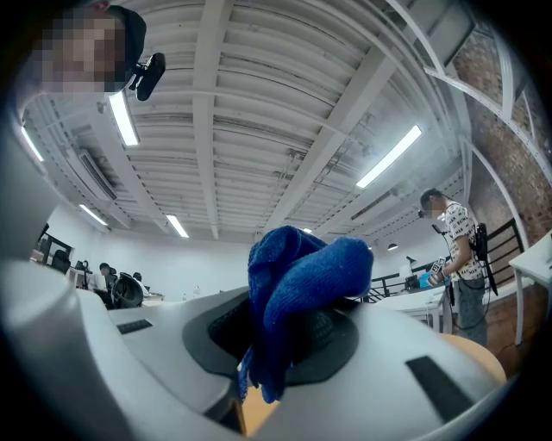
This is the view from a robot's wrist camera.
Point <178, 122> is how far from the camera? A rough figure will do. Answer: 49in
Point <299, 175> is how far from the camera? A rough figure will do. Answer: 81in
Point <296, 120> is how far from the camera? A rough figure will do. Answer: 55in
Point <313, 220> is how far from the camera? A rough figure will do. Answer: 149in
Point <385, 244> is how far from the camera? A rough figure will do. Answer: 145in
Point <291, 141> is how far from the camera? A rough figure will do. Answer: 66in
